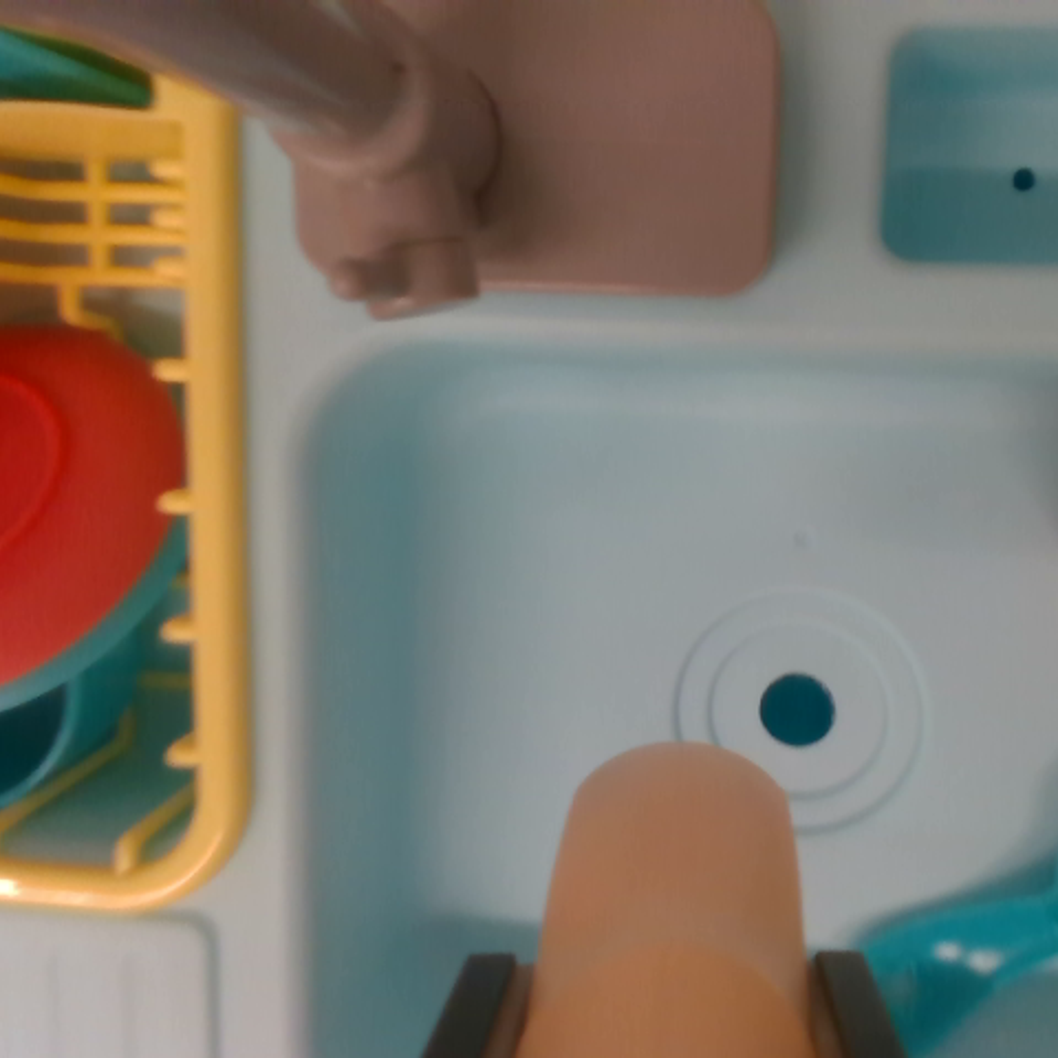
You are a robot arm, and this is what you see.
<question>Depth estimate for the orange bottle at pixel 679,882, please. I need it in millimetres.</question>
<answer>About 131 millimetres</answer>
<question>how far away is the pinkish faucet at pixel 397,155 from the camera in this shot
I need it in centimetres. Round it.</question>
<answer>About 19 centimetres</answer>
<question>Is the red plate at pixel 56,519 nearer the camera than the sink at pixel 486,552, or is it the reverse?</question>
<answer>The red plate</answer>
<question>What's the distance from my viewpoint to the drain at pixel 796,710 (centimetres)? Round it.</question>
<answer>About 32 centimetres</answer>
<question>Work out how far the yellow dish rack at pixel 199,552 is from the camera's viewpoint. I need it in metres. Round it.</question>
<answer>About 0.26 metres</answer>
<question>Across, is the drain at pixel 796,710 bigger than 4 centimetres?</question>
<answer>No</answer>
